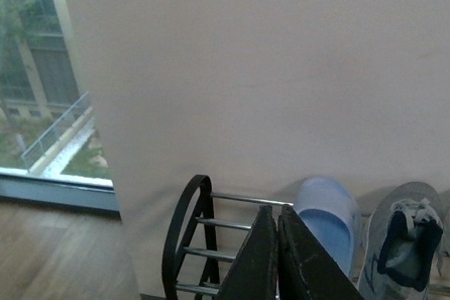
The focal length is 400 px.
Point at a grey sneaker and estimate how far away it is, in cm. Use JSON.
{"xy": [404, 225], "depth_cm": 46.6}
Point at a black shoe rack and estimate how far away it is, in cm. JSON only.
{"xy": [205, 198], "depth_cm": 63.5}
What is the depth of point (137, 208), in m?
0.770
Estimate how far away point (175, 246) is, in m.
0.502
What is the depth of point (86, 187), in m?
1.429
